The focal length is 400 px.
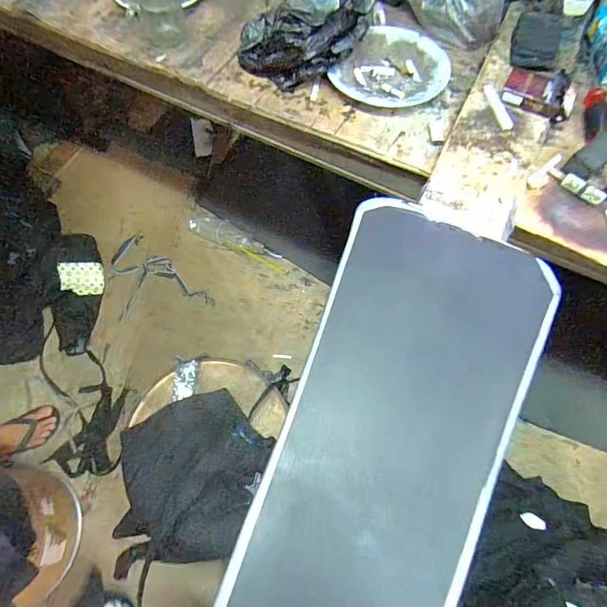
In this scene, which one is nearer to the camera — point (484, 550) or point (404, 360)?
point (404, 360)

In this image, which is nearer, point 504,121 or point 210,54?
point 504,121

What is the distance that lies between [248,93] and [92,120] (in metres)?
1.29

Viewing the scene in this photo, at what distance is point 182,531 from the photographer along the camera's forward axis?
29.41 inches

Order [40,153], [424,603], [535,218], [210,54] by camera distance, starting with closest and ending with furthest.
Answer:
[424,603] → [535,218] → [210,54] → [40,153]

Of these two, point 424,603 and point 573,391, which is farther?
point 573,391

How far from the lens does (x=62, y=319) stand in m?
1.31

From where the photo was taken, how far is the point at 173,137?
159.0cm

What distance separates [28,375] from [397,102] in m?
1.29

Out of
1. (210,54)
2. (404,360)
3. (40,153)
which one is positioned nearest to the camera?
(404,360)

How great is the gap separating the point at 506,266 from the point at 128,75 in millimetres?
729

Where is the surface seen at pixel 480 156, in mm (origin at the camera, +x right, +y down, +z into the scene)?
(252, -210, 577)

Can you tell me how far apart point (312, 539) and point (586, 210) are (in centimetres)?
54.9

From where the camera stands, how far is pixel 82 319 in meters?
1.31

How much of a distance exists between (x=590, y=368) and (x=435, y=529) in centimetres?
110.7

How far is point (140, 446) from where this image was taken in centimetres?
82.3

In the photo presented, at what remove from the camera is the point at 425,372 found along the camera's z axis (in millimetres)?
435

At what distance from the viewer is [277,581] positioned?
1.175ft

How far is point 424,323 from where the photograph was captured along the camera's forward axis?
0.45 metres

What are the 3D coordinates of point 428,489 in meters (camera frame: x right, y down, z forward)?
(0.120, 0.178, 0.387)

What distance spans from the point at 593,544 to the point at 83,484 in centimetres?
123.2

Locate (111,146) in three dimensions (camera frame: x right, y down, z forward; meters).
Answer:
(-0.768, -0.627, 1.615)

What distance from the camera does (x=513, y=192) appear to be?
0.56 metres
